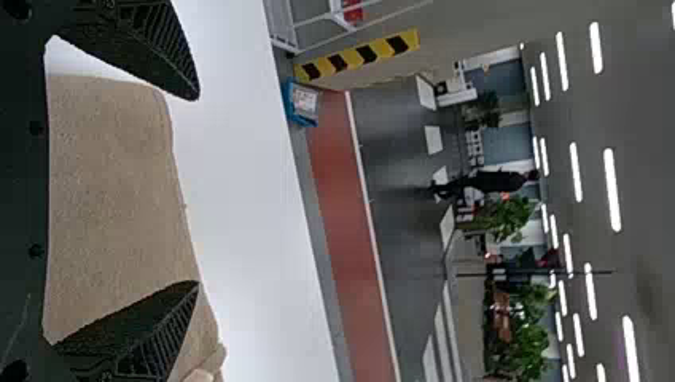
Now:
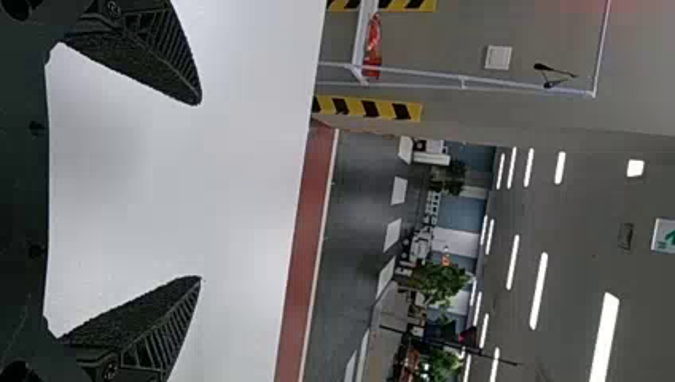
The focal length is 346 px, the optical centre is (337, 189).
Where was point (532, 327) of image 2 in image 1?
[616, 229]
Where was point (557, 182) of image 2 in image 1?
[598, 69]
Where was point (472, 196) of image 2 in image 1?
[512, 123]
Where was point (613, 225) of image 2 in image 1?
out of view
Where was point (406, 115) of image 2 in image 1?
[404, 45]
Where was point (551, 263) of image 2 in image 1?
[618, 158]
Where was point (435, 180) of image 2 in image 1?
[469, 120]
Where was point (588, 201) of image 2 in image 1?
[639, 76]
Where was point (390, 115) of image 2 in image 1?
[388, 52]
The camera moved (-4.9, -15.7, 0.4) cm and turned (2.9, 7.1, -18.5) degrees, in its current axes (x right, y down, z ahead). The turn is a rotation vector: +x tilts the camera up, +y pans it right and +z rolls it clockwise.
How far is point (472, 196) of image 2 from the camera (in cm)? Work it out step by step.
Same point in image 1: (512, 123)
Lens distortion: small
Without the rotation = (512, 123) rotated by (-2.9, -7.1, 18.5) degrees = (469, 192)
Shift in y = 192 - 196 = -4 px, too small to triangulate
Depth by eye ≈ 1243.9 cm
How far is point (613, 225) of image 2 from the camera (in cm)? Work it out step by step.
Same point in image 1: out of view, so can't triangulate
Depth by eye ≈ 357.5 cm
